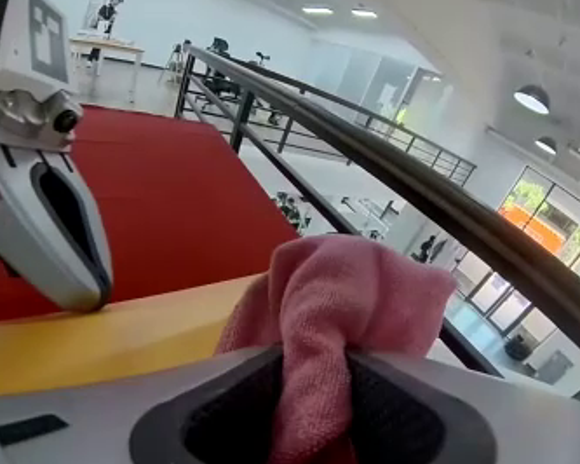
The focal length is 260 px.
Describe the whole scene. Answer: A gripper in the foreground holds a pink cloth near a dark metal railing, with a red surface and a yellow edge beside it. Another gripper is visible on the left. Behind them is a bright indoor space with tables, hanging lamps and large windows.
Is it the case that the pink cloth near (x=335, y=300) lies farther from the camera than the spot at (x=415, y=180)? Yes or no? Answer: no
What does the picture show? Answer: A robot gripper holds a pink cloth beside a railing in a bright indoor space, with a second gripper at the left.
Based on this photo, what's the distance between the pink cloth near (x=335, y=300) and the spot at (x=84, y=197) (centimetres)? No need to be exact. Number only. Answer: 19
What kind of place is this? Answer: It is a bright indoor space with white walls, a dark metal railing and an open area below.
